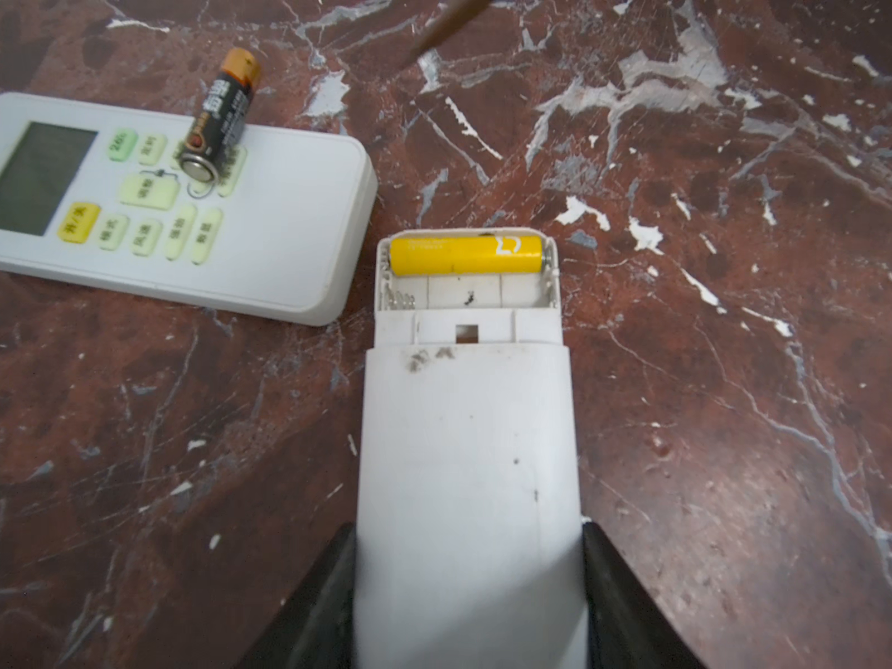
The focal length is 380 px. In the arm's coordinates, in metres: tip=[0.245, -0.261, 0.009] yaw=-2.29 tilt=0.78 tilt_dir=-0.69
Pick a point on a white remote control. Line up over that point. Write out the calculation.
White remote control: at (466, 441)
Going straight down, the gripper lands at: (472, 550)
Gap right in the picture ≈ -0.001 m
Gap up in the picture ≈ 0.024 m
Picture right, in the arm's axes = (cos(yaw), sin(yaw)) = (cos(-2.29), sin(-2.29)) = (-0.659, -0.752)
Picture up, in the arm's axes = (-sin(yaw), cos(yaw)) = (0.752, -0.659)
Move = gap right * picture right + gap up * picture up = -0.001 * (-0.659, -0.752) + 0.024 * (0.752, -0.659) = (0.019, -0.015) m
Target = tip + move = (0.245, -0.261) + (0.019, -0.015) = (0.264, -0.276) m
Length of the move = sqrt(0.019^2 + (-0.015)^2) = 0.024 m
Lined up before moving (within 0.02 m)? 0.024 >= 0.02, so no
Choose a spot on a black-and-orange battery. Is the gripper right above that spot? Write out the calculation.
Black-and-orange battery: at (222, 110)
Going straight down, the gripper lands at: (472, 550)
Gap right in the picture ≈ -0.071 m
Gap up in the picture ≈ 0.110 m
Picture right, in the arm's axes = (cos(yaw), sin(yaw)) = (cos(-2.29), sin(-2.29)) = (-0.659, -0.752)
Picture up, in the arm's axes = (-sin(yaw), cos(yaw)) = (0.752, -0.659)
Move = gap right * picture right + gap up * picture up = -0.071 * (-0.659, -0.752) + 0.110 * (0.752, -0.659) = (0.130, -0.019) m
Target = tip + move = (0.245, -0.261) + (0.130, -0.019) = (0.375, -0.280) m
Length of the move = sqrt(0.130^2 + (-0.019)^2) = 0.131 m
Lined up (within 0.02 m)? 0.131 >= 0.02, so no
